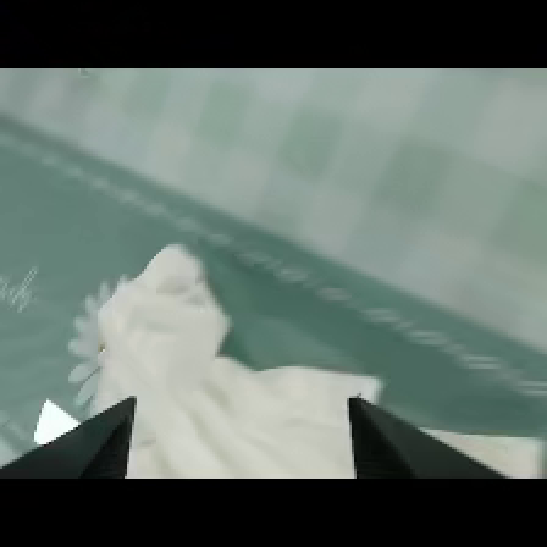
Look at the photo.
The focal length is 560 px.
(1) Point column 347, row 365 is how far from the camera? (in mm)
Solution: 378
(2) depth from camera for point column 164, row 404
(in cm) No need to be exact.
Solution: 45
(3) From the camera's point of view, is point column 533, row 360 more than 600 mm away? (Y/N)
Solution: N
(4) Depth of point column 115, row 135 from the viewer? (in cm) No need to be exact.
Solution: 49
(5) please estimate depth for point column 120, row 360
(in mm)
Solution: 481
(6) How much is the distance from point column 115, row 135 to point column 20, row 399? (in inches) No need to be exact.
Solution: 11
